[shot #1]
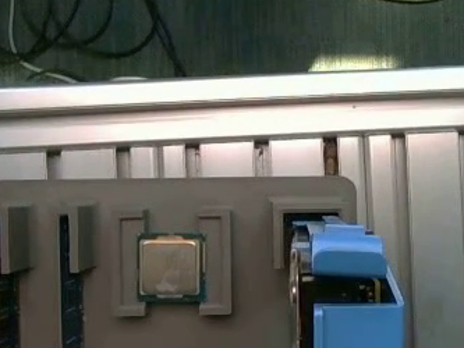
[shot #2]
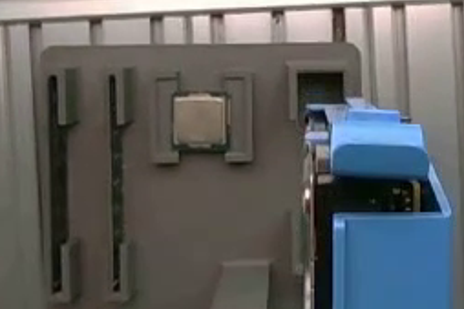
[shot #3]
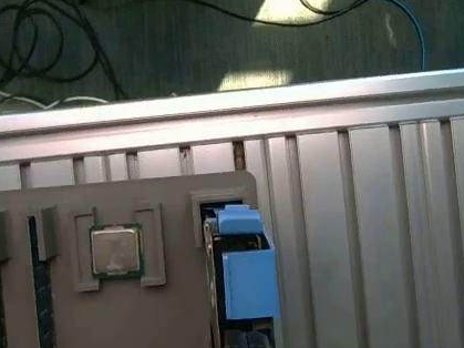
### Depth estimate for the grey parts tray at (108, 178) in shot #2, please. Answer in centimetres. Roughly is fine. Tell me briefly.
Looks like 45cm.

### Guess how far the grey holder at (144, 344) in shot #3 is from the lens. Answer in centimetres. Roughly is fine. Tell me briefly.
Around 32cm.

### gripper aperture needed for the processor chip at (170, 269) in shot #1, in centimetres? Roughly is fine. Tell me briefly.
Just about 4cm.

